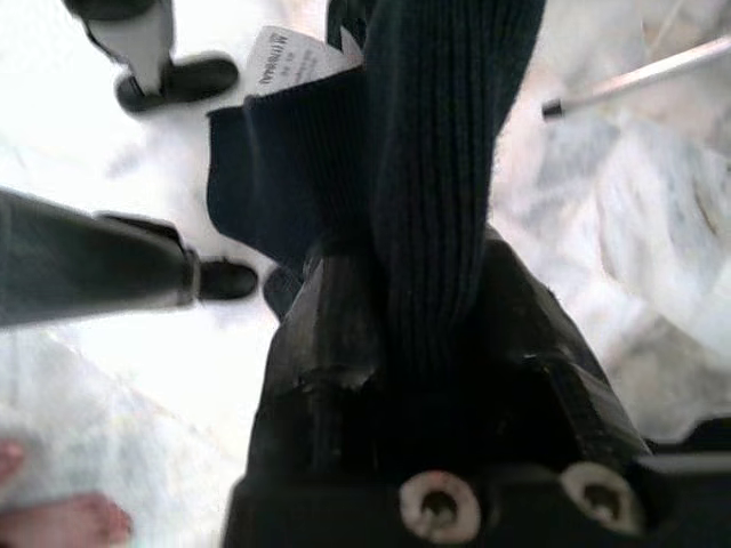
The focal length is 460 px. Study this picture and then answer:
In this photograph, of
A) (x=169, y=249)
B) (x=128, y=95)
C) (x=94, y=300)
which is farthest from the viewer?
(x=128, y=95)

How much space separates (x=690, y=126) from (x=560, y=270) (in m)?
0.395

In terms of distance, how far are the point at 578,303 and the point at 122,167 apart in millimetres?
823

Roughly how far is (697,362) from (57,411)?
3.740 ft

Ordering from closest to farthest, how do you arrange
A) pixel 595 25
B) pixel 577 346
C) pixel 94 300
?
pixel 577 346
pixel 94 300
pixel 595 25

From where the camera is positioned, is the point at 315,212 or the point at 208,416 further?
the point at 208,416

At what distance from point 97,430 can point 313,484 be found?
0.809 metres

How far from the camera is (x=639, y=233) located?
870 millimetres

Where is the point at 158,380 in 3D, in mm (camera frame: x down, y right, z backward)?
(182, -334, -731)

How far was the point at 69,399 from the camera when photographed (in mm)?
711

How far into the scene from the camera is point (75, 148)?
2.342 ft

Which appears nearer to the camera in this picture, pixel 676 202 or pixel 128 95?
pixel 128 95

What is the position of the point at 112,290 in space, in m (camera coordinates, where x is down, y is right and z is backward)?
(0.015, -0.168, -0.301)

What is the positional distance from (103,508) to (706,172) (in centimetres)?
123.3

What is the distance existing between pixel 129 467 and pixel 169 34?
2.088 feet

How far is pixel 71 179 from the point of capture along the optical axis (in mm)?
712

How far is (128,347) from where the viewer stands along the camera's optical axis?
0.725 metres

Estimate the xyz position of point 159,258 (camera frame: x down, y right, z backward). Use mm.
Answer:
(-7, -161, -354)

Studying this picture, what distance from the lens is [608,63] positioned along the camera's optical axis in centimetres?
86.3

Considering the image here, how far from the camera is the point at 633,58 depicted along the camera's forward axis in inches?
34.29

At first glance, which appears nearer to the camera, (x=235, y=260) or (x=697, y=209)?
(x=235, y=260)

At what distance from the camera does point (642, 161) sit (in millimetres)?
873

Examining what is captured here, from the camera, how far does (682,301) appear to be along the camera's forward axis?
88.2 cm
